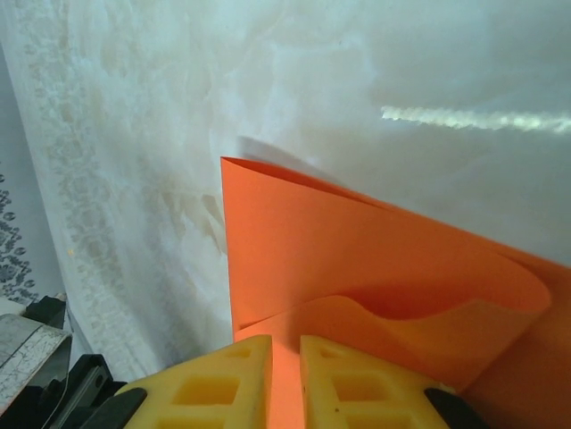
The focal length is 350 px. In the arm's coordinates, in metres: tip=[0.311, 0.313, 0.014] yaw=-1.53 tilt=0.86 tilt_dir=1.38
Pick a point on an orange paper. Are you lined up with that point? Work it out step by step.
Orange paper: pixel (340, 265)
Where the gripper would land if lowered vertically: (294, 347)
Error right in the image ≈ 0.014 m
Error up in the image ≈ 0.027 m
Image right, in the arm's axes = (cos(yaw), sin(yaw)) = (cos(-1.53), sin(-1.53)) = (0.041, -0.999)
Image up, in the arm's axes = (-sin(yaw), cos(yaw)) = (0.999, 0.041)
Move = error right × image right + error up × image up = 0.014 × (0.041, -0.999) + 0.027 × (0.999, 0.041) = (0.028, -0.013) m
New position = tip + move = (0.311, 0.313) + (0.028, -0.013) = (0.339, 0.300) m
Length of the move = √(0.028² + (-0.013)²) = 0.031 m
Lined up (within 0.02 m)? 0.031 ≥ 0.02, so no
